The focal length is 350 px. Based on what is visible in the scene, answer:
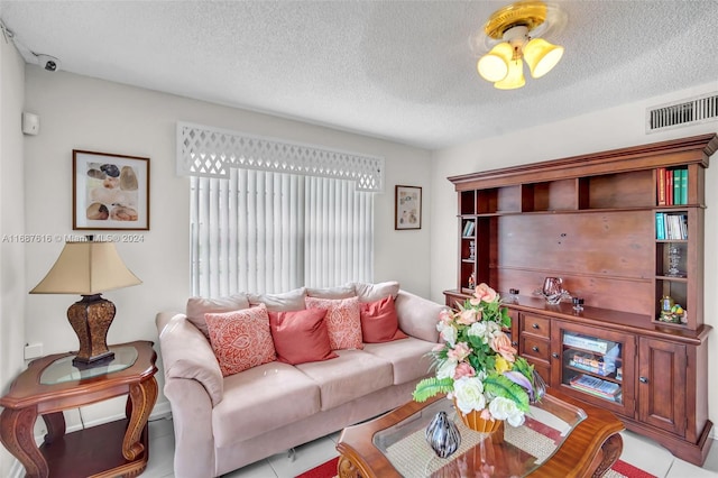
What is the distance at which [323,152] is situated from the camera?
343cm

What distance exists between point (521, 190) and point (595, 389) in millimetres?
1706

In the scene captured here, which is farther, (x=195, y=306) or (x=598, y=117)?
(x=598, y=117)

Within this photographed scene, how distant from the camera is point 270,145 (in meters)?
3.10

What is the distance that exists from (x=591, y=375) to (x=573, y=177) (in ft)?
5.03

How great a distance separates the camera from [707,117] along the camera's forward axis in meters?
2.41

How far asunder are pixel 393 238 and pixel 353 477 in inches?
111

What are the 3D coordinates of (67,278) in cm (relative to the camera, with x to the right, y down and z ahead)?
(-156, 21, 188)

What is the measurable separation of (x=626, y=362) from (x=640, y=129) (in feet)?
5.83

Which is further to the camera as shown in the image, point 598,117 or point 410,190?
point 410,190

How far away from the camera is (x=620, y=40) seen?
6.10 ft

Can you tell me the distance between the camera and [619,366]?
2484 millimetres

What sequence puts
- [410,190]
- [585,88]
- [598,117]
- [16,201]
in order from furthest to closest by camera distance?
1. [410,190]
2. [598,117]
3. [585,88]
4. [16,201]

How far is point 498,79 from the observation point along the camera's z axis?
1822 mm

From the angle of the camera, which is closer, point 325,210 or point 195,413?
point 195,413

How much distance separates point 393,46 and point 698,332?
2582 mm

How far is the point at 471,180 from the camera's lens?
11.7 feet

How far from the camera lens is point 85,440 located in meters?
2.11

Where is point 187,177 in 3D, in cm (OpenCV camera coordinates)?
(-136, -49, 277)

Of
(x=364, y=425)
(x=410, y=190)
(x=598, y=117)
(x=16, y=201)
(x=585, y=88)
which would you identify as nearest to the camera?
(x=364, y=425)

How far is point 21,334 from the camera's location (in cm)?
212

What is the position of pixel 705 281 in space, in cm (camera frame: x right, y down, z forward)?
(240, 29, 243)

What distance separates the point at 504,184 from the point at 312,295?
6.72 ft
